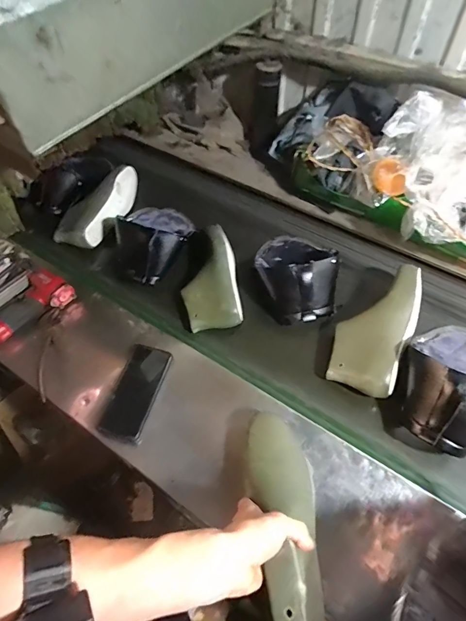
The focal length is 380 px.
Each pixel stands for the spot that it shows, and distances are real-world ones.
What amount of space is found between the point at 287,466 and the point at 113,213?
0.832 meters

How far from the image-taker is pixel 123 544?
35.8 cm

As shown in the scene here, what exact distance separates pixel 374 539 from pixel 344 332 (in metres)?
0.358

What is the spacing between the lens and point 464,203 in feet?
2.503

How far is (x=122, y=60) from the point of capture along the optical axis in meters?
0.529

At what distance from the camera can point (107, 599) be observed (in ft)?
1.044

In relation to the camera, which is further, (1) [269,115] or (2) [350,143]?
(1) [269,115]

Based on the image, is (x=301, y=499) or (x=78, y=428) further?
(x=78, y=428)

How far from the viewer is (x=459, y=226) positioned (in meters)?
0.790

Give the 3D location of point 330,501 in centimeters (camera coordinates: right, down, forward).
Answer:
(14.9, 29.2, 58.2)

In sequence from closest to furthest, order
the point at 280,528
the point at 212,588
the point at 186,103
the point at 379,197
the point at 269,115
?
the point at 212,588, the point at 280,528, the point at 379,197, the point at 269,115, the point at 186,103

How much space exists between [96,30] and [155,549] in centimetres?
58.9

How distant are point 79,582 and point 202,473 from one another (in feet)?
1.017

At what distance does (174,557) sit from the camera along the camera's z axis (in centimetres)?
35.4

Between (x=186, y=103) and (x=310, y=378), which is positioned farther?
(x=186, y=103)

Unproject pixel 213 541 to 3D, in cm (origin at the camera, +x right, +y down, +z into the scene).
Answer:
(-1.9, 23.1, 38.0)

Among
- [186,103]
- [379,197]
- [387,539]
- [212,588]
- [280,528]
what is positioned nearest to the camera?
[212,588]

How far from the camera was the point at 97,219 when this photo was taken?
1.019 meters

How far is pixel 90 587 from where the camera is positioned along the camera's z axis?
1.032ft

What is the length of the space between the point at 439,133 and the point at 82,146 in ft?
3.017

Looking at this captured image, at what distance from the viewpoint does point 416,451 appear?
66.8 cm

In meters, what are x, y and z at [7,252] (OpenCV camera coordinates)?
(-0.626, -0.161, 1.056)

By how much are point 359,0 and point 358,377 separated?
754mm
